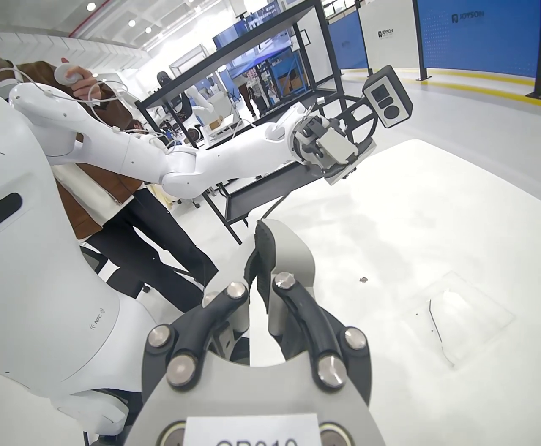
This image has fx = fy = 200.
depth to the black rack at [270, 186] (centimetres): 124
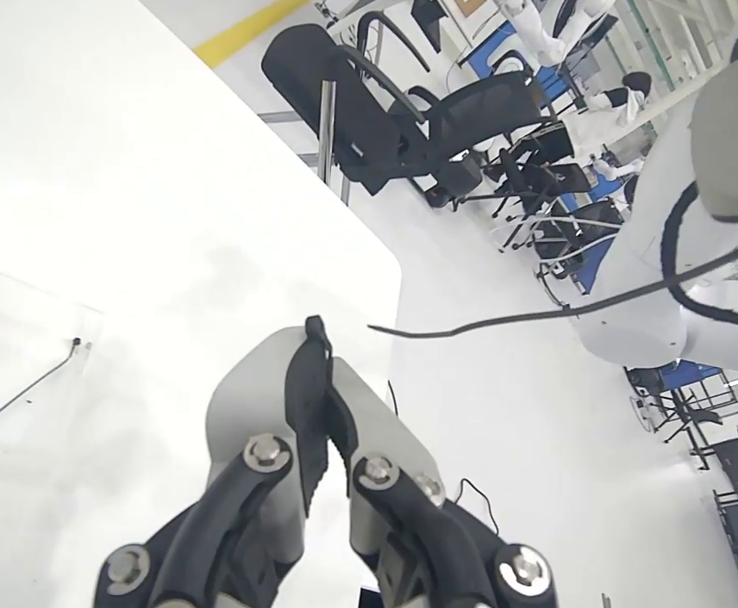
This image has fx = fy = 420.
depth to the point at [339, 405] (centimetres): 11
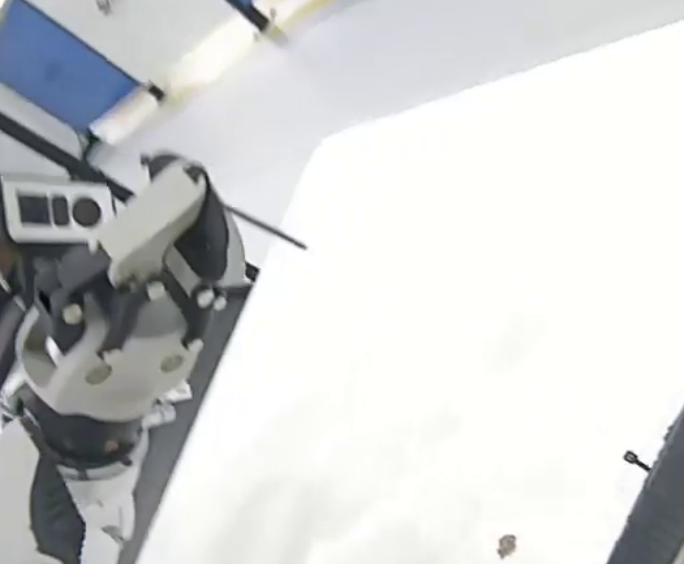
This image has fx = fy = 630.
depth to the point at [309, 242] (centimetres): 65
